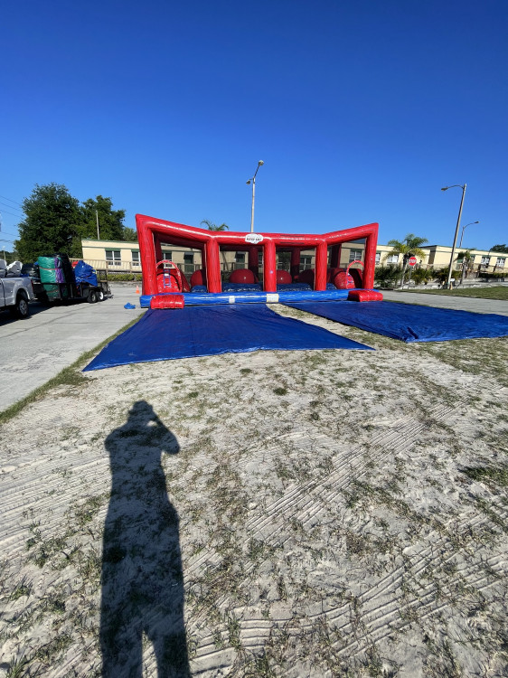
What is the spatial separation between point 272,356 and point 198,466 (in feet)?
9.99

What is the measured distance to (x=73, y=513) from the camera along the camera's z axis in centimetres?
181

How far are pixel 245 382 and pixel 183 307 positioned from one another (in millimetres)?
7165

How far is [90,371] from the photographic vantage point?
4273 millimetres

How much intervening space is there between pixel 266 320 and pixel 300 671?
724 cm

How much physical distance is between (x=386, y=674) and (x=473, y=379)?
4.04 m

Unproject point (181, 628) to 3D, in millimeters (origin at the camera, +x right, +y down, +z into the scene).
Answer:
(-318, 1264, 1235)

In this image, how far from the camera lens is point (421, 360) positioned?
193 inches

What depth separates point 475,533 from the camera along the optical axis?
1.70 meters

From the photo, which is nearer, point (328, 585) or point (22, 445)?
point (328, 585)

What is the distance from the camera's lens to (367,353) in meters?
5.28

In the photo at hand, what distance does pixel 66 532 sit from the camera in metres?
1.69

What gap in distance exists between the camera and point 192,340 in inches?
233

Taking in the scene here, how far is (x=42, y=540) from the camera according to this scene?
64.3 inches

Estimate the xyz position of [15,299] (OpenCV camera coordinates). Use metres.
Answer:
(-7.25, -1.20, 8.62)

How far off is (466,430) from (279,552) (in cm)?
228

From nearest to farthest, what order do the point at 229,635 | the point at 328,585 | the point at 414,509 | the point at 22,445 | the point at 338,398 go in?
1. the point at 229,635
2. the point at 328,585
3. the point at 414,509
4. the point at 22,445
5. the point at 338,398

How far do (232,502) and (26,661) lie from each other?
3.65ft

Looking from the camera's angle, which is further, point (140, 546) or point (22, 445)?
point (22, 445)

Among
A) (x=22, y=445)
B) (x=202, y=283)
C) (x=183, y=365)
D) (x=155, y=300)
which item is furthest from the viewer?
(x=202, y=283)

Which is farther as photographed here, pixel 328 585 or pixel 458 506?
pixel 458 506

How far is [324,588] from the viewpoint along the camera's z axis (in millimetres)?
1412

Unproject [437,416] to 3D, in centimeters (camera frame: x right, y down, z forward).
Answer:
(195, 82, 302)
